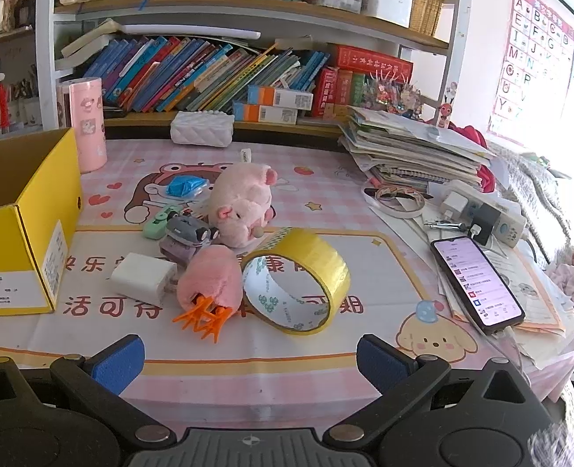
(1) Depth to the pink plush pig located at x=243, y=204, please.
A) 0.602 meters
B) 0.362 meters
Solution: B) 0.362 meters
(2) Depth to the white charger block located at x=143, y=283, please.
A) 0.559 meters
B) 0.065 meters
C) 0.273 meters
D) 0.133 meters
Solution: C) 0.273 meters
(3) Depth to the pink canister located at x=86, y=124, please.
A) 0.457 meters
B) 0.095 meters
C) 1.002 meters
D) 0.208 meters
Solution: A) 0.457 meters
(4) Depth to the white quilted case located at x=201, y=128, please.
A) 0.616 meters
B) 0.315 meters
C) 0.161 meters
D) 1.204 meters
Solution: A) 0.616 meters
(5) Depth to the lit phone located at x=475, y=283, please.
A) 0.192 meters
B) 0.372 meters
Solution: B) 0.372 meters
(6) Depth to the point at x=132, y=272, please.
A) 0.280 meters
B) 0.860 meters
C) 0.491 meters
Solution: A) 0.280 meters
